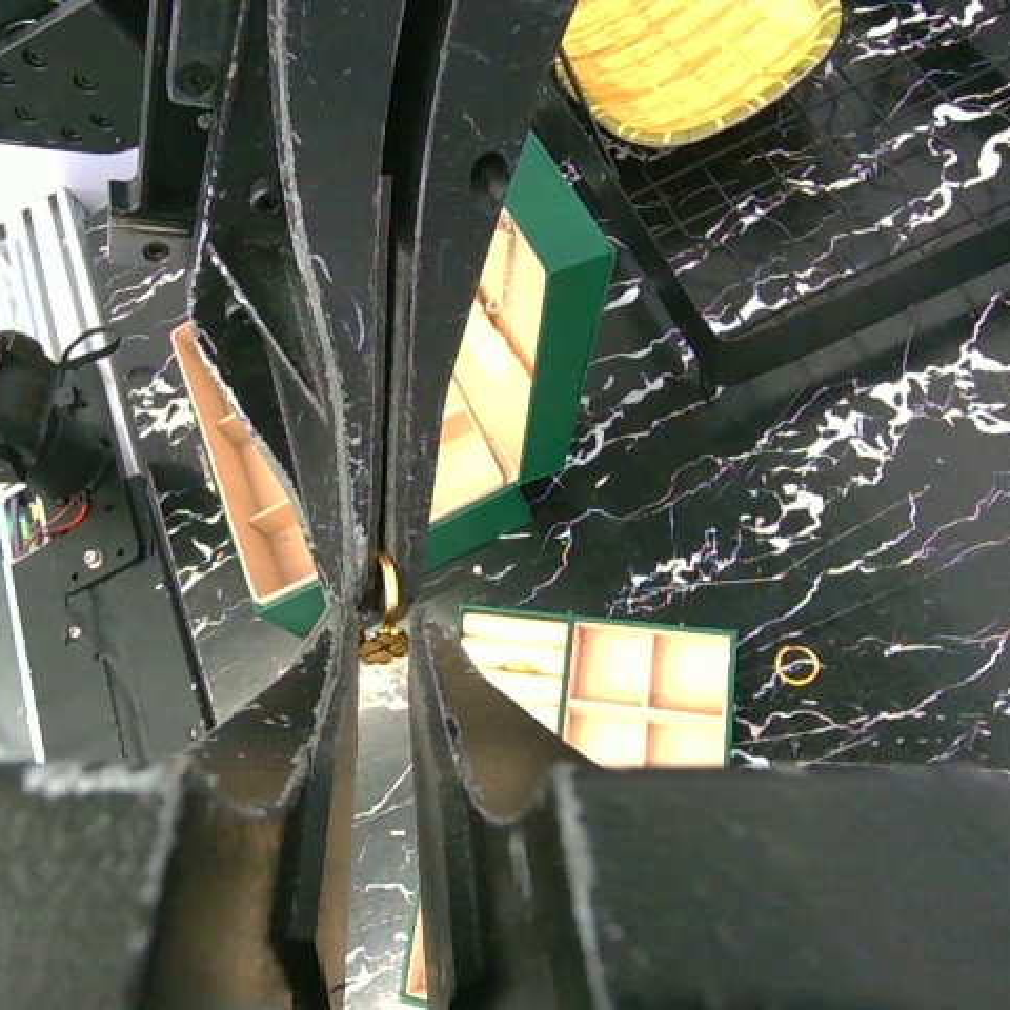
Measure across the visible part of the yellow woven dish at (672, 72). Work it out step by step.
Physical size ≈ 15.1 cm
Opposite edges: (575, 73), (806, 73)
Size in pixels = 806 − 575 = 231 px
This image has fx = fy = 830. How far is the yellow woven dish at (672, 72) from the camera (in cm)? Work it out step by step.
Depth = focal length × physical size ÷ size in pixels = 830 × 15.1 ÷ 231 = 54.3 cm
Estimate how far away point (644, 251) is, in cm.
51.4
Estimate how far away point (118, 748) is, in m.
0.548
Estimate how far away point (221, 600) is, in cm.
56.9
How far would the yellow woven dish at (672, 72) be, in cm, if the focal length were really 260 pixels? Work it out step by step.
Depth = focal length × physical size ÷ size in pixels = 260 × 15.1 ÷ 231 = 17.0 cm
